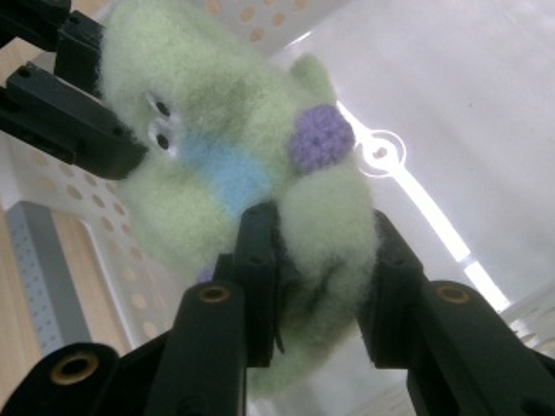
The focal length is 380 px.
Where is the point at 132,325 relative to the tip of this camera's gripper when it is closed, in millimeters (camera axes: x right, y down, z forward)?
(-71, 45, 51)

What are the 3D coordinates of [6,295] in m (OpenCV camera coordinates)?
(-0.178, 0.058, 0.244)

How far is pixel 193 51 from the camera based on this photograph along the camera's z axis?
0.091 m

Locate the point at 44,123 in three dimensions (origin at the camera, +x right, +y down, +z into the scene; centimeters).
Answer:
(-6.5, -2.4, 10.5)

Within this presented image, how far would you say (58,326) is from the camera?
0.427 ft

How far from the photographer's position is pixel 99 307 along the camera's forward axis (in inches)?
8.74

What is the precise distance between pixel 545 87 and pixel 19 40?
381 mm

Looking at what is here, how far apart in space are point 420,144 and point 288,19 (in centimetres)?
10.9

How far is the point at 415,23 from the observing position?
0.218m

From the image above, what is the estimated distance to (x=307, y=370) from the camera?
89 mm

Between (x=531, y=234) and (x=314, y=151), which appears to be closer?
(x=314, y=151)

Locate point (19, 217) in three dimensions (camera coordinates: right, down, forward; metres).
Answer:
(-0.103, 0.004, 0.149)

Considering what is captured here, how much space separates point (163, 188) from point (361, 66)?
0.167 metres

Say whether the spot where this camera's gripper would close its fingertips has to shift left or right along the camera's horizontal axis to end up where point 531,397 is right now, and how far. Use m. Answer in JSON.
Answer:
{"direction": "right", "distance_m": 0.023}

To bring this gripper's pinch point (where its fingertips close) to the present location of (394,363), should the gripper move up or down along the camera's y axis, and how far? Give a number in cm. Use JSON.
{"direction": "down", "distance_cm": 2.5}

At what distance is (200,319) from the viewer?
6.0cm

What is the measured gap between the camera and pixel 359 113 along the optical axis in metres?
0.211

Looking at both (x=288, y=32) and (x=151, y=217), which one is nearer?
(x=151, y=217)

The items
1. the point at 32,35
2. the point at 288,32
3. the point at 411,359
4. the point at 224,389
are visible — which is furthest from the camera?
the point at 288,32

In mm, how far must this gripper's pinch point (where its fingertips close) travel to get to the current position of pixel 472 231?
107

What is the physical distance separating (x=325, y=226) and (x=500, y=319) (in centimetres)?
3.5

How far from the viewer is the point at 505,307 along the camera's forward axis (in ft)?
0.544

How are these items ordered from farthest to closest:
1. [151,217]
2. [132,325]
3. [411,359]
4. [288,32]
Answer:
[288,32] → [132,325] → [151,217] → [411,359]

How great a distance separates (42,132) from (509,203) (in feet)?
0.625

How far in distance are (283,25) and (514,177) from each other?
0.153m

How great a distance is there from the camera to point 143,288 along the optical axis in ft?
0.606

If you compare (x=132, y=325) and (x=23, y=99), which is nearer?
(x=23, y=99)
